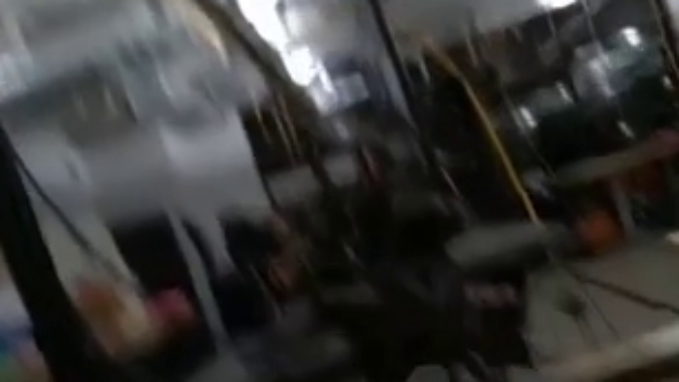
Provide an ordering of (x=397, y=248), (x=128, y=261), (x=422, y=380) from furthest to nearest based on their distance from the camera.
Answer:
(x=128, y=261), (x=397, y=248), (x=422, y=380)

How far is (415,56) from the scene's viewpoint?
440.0 centimetres

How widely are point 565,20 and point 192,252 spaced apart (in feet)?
8.767

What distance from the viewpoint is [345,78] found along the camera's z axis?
433.8 centimetres

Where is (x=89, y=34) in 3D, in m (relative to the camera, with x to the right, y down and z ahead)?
(-1.340, -0.831, 4.124)

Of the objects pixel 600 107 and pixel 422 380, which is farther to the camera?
pixel 600 107

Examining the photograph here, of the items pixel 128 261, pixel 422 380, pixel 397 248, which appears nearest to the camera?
pixel 422 380

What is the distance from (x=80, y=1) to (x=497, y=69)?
240.0 centimetres

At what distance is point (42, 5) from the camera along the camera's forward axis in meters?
4.070

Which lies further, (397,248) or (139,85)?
(139,85)

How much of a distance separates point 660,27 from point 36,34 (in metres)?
3.668

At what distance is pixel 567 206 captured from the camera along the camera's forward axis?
4424 millimetres

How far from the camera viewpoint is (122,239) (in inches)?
157.87

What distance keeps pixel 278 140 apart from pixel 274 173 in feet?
0.633

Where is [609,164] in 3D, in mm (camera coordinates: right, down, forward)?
(1710, -167, 4455)

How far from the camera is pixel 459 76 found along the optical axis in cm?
438.1

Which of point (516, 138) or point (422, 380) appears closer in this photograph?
point (422, 380)

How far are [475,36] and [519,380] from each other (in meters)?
4.567

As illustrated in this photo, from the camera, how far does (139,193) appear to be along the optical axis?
160.47 inches

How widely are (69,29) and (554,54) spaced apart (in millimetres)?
2817

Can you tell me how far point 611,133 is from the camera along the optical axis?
4.475 m

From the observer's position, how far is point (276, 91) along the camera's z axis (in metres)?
4.273

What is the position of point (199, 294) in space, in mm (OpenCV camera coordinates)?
(-753, 570, 3946)
